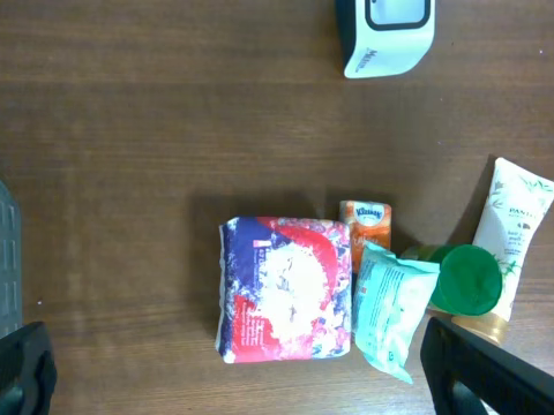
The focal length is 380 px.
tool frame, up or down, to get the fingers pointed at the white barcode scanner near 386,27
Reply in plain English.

In the gripper's frame, pointing straight at the white barcode scanner near 386,27 requires the gripper to move up.

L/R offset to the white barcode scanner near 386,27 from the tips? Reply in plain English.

With respect to the gripper tips, the lateral displacement of the white barcode scanner near 386,27 is 6.0 inches right.

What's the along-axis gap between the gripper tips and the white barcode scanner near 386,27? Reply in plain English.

Along the gripper's pointing direction, the white barcode scanner near 386,27 lies ahead of the fingertips by 14.2 inches.

